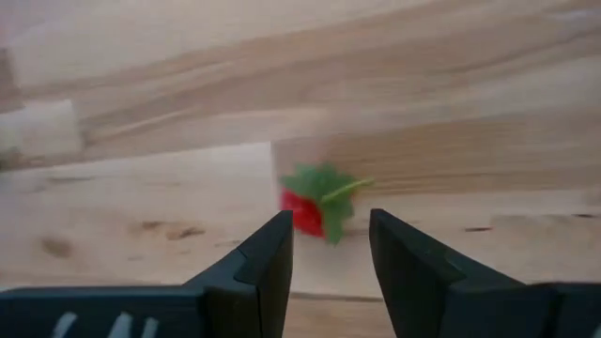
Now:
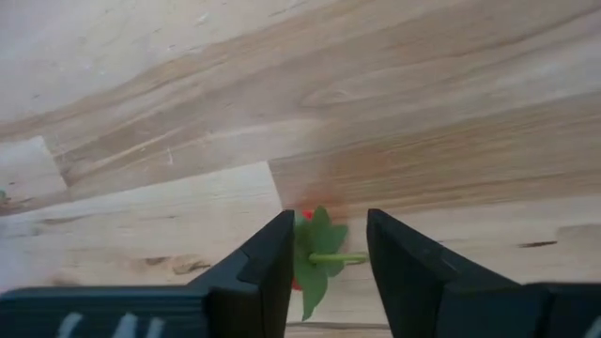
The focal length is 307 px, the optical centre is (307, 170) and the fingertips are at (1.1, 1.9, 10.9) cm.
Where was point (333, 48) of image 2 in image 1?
[340, 56]
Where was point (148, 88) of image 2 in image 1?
[179, 69]
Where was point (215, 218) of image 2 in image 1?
[215, 188]
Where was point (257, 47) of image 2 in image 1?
[277, 48]
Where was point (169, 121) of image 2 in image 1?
[191, 99]
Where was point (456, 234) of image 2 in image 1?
[416, 217]
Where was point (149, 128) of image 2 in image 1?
[173, 102]
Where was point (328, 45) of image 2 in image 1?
[335, 53]
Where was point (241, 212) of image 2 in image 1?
[239, 184]
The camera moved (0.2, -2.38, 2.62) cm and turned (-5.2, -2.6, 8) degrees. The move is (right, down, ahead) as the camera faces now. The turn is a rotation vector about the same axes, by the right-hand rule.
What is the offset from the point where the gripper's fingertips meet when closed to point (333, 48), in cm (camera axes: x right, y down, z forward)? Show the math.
In image 1: (340, 56)
Lens distortion: small
With the camera's turn undone = (340, 56) rotated by (5.2, 2.6, -8) degrees = (337, 18)
Shift in y = 18 - 48 = -30 px
Pixels from centre = 18 - 170 = -152 px
Depth = (focal length * move down - pixels from centre * move ahead) / shift = (307 * (-2.38) - (-152) * 2.62) / (-30) = (-730.66 - (-398.24)) / (-30) = -332.42 / (-30) = 11.1 cm
Right of the camera = (x - centre x) * depth / focal length = (333 - 307) * 11.1 / 307 = 0.9 cm
Down from the camera = (y - centre y) * depth / focal length = (48 - 170) * 11.1 / 307 = -4.4 cm
Offset = (right, down, depth) - fingertips = (0.9, -4.4, 11.1) - (1.1, 1.9, 10.9) = (-0.2, -6.3, 0.2) cm
Between the fingers? no
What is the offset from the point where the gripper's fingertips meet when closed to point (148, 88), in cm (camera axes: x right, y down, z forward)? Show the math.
In image 1: (179, 69)
Lens distortion: small
With the camera's turn undone = (179, 69) rotated by (5.2, 2.6, -8) degrees = (176, 58)
Shift in y = 58 - 88 = -30 px
Pixels from centre = 58 - 170 = -112 px
Depth = (focal length * move down - pixels from centre * move ahead) / shift = (307 * (-2.38) - (-112) * 2.62) / (-30) = (-730.66 - (-293.44)) / (-30) = -437.22 / (-30) = 14.6 cm
Right of the camera = (x - centre x) * depth / focal length = (148 - 307) * 14.6 / 307 = -7.6 cm
Down from the camera = (y - centre y) * depth / focal length = (88 - 170) * 14.6 / 307 = -3.9 cm
Offset = (right, down, depth) - fingertips = (-7.6, -3.9, 14.6) - (1.1, 1.9, 10.9) = (-8.7, -5.8, 3.7) cm
Between the fingers? no
